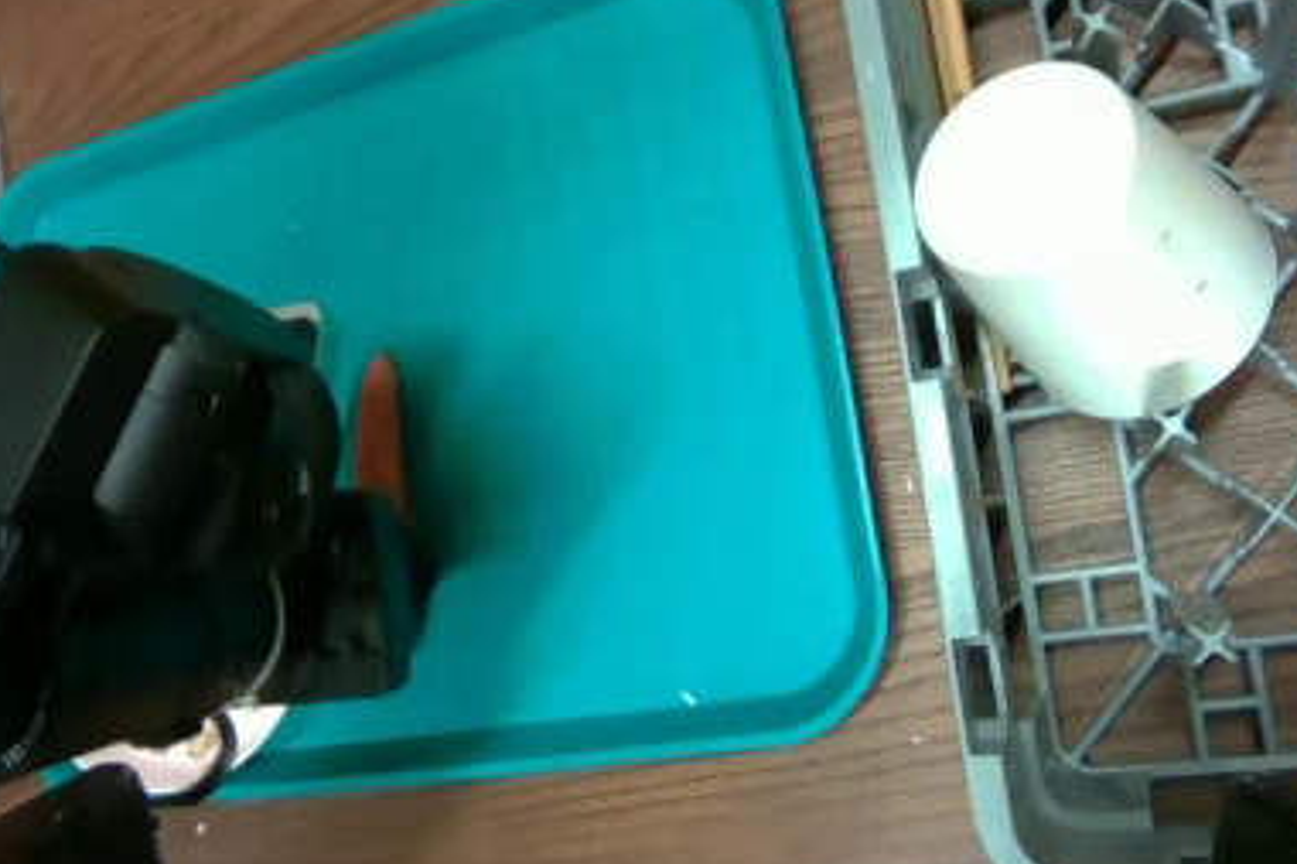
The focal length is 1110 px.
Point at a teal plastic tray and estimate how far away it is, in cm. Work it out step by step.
Location: (510, 179)
Opposite edges: (360, 42), (632, 761)
Size in pixels = sqrt((632 - 360)^2 + (761 - 42)^2) = 769 px
Actual size ≈ 31.1 cm
Distance = focal length * actual size / size in pixels = 1110 * 31.1 / 769 = 44.9 cm
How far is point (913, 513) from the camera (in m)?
0.38
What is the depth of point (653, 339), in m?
0.42
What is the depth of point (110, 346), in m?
0.23
